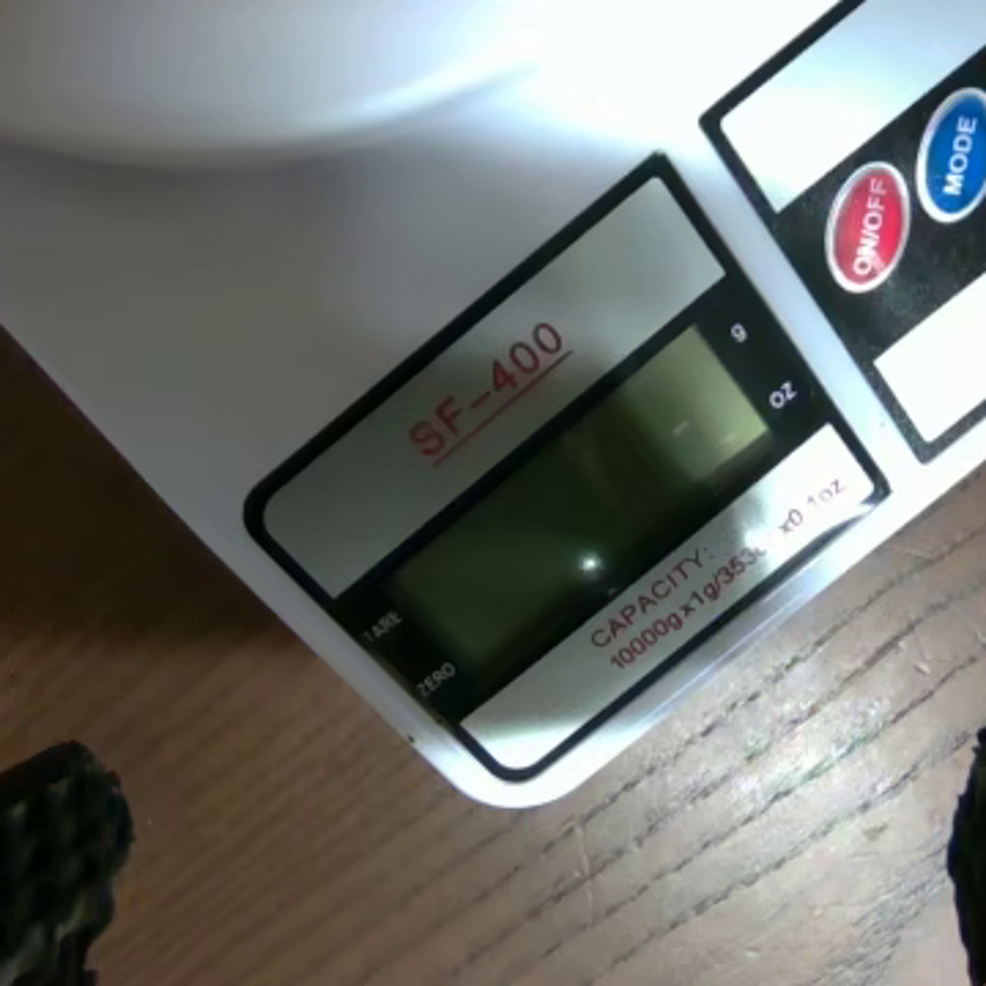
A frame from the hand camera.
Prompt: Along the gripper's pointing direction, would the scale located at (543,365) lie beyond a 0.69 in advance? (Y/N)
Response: Y.

